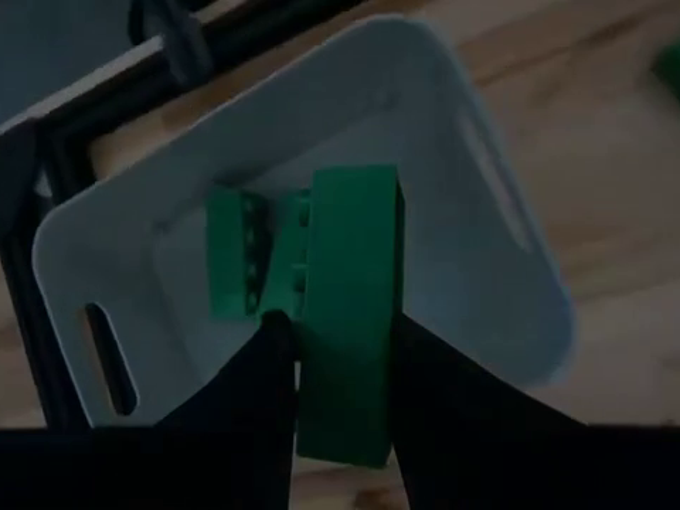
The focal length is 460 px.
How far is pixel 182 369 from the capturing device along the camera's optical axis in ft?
0.838

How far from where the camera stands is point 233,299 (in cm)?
22.4

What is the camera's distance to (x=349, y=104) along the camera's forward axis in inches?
8.41

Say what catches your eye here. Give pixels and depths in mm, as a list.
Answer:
- green studded brick (350, 296): 98 mm
- white bin (468, 156): 196 mm

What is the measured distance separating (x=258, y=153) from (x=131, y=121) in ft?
0.354

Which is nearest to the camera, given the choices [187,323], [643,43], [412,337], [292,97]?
[412,337]

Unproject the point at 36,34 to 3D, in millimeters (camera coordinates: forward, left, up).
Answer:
(1381, 970, 704)

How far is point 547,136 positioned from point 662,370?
0.386ft

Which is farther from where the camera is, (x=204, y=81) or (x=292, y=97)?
(x=204, y=81)

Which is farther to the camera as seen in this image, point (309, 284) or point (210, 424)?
point (309, 284)

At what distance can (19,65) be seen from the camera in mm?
1397

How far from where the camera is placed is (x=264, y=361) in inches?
3.02

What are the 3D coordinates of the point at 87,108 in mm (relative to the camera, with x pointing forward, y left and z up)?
(263, 152, 88)

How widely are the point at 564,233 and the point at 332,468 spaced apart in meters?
0.171

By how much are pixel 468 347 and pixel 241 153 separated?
14.5 cm

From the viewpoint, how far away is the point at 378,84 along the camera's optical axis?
0.204 m

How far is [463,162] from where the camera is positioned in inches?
8.37

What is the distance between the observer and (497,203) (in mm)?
180
